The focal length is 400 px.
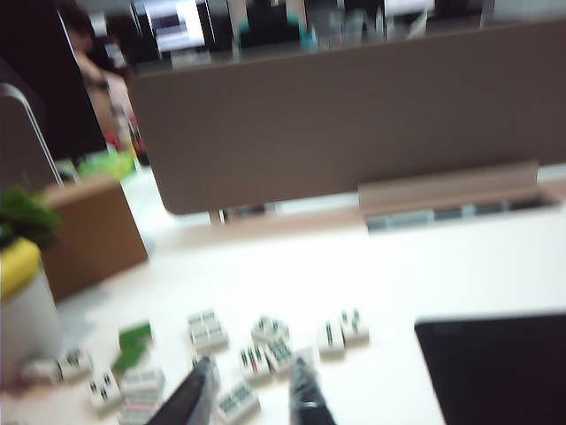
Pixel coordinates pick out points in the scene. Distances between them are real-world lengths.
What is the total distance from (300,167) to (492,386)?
53.2 centimetres

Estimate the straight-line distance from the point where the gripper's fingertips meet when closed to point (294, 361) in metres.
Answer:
0.428

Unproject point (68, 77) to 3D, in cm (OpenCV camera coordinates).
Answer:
(-51.8, -31.7, 94.1)

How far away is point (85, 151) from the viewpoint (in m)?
1.017

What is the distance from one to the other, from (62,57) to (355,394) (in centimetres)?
94.4

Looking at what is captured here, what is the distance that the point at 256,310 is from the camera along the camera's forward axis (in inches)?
24.52

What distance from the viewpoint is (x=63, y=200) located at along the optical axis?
0.670 meters

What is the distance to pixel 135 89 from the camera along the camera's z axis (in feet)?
2.471

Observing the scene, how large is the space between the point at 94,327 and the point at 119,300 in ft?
0.215

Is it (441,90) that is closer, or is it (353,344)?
(353,344)

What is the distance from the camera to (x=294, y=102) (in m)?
0.775

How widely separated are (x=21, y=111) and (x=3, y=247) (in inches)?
15.65

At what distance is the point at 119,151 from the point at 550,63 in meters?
1.194

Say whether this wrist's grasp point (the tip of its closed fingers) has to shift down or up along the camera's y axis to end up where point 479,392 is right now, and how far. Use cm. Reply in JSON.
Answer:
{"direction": "down", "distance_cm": 15.8}

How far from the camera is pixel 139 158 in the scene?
53.12 inches

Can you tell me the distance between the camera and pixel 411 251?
0.705 metres

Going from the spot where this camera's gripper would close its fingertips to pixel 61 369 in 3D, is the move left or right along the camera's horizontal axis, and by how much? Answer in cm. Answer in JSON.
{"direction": "left", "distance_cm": 29.8}

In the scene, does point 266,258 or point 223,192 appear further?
point 223,192

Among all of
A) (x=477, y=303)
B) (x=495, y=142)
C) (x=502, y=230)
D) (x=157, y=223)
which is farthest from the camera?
(x=157, y=223)

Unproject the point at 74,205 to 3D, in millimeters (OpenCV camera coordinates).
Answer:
(-363, -13, 679)

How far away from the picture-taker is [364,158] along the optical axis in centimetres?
84.0

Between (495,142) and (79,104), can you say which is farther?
(79,104)

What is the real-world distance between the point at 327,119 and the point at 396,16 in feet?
9.738

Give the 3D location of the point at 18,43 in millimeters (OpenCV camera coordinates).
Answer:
(-616, -384, 906)

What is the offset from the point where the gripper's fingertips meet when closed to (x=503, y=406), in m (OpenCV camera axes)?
(0.232, 0.164, 0.327)

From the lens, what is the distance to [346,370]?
49.6 centimetres

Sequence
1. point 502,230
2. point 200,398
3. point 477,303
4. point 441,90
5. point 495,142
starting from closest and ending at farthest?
point 200,398
point 477,303
point 502,230
point 441,90
point 495,142
